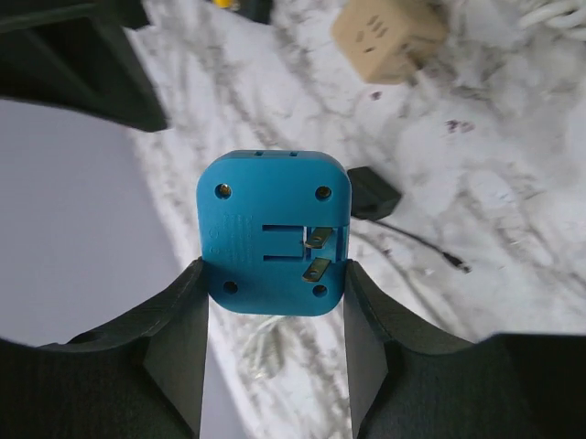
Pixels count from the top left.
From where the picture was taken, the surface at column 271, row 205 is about 13 cm away.
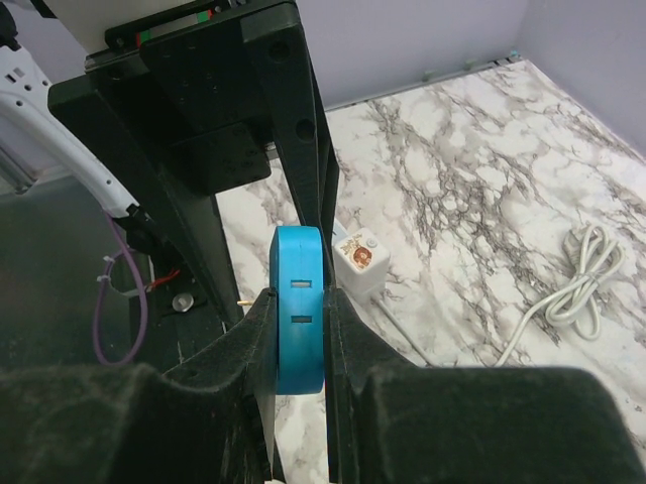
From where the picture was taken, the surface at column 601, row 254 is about 54 cm away.
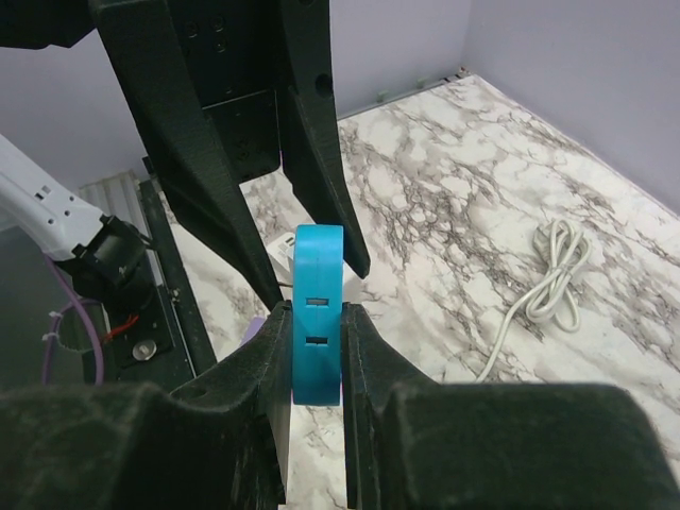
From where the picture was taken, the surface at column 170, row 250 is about 65 cm away.
